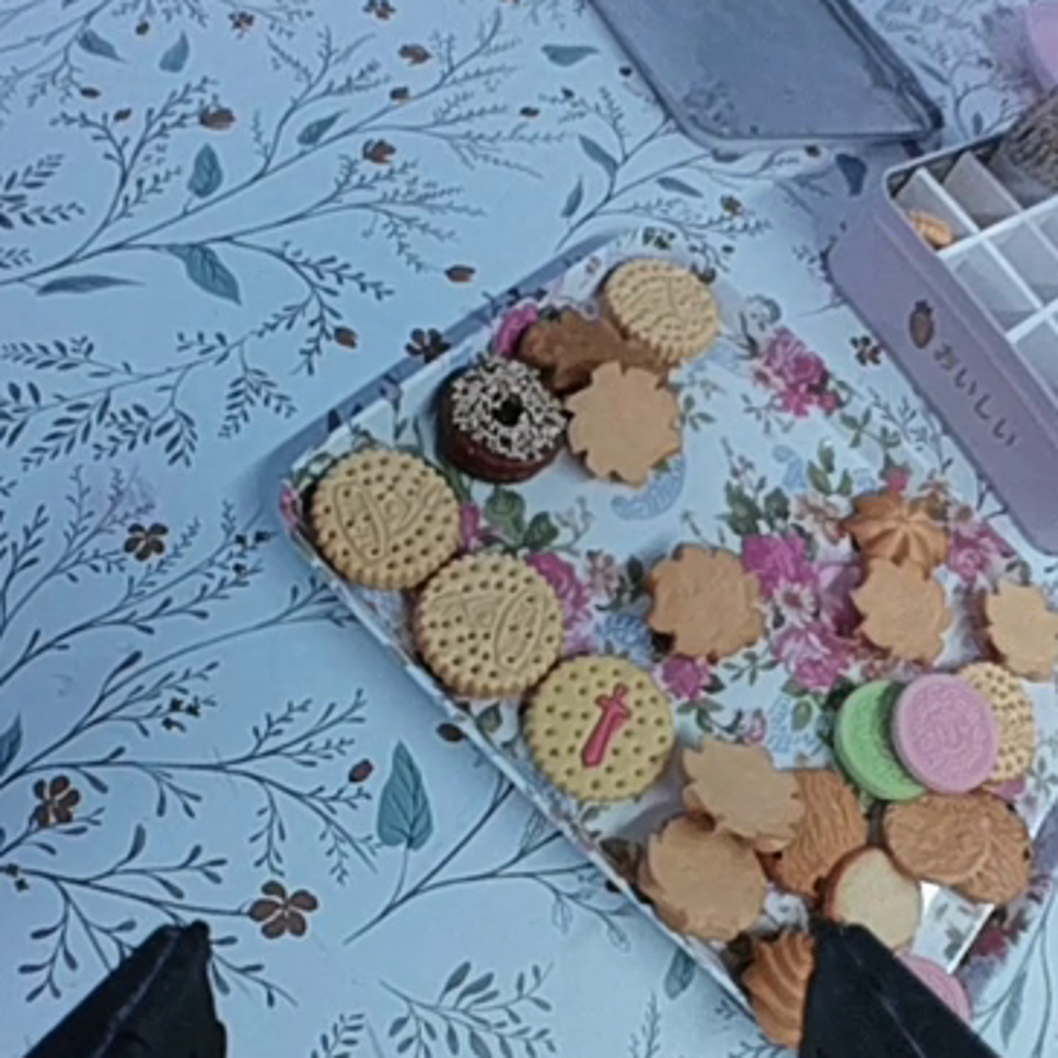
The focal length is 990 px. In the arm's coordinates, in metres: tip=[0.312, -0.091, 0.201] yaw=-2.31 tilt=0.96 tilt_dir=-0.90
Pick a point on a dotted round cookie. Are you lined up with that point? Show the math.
Dotted round cookie: pixel (597, 716)
Going straight down, the gripper lands at: (363, 970)
Error right in the image ≈ 0.070 m
Error up in the image ≈ 0.080 m
Image right, in the arm's axes = (cos(yaw), sin(yaw)) = (cos(-2.31), sin(-2.31)) = (-0.674, -0.739)
Image up, in the arm's axes = (-sin(yaw), cos(yaw)) = (0.739, -0.674)
Move = error right * image right + error up * image up = 0.070 * (-0.674, -0.739) + 0.080 * (0.739, -0.674) = (0.012, -0.106) m
Goal = tip + move = (0.312, -0.091) + (0.012, -0.106) = (0.324, -0.197) m
Length of the move = sqrt(0.012^2 + (-0.106)^2) = 0.107 m
Lined up (within 0.02 m)? 0.107 >= 0.02, so no
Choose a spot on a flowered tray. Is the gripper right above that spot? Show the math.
Flowered tray: pixel (780, 460)
Going straight down, the gripper lands at: (363, 970)
Error right in the image ≈ 0.152 m
Error up in the image ≈ 0.187 m
Image right, in the arm's axes = (cos(yaw), sin(yaw)) = (cos(-2.31), sin(-2.31)) = (-0.674, -0.739)
Image up, in the arm's axes = (-sin(yaw), cos(yaw)) = (0.739, -0.674)
Move = error right * image right + error up * image up = 0.152 * (-0.674, -0.739) + 0.187 * (0.739, -0.674) = (0.036, -0.238) m
Goal = tip + move = (0.312, -0.091) + (0.036, -0.238) = (0.348, -0.329) m
Length of the move = sqrt(0.036^2 + (-0.238)^2) = 0.241 m
Lined up (within 0.02 m)? 0.241 >= 0.02, so no
